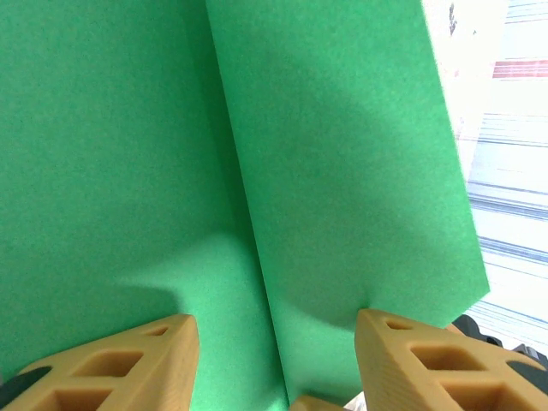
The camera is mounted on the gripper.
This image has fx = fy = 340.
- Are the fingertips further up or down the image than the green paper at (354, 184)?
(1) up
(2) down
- 2
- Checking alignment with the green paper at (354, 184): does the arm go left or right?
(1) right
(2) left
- 1
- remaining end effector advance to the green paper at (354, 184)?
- 0.5 cm
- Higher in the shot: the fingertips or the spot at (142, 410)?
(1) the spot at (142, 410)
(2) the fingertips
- 2
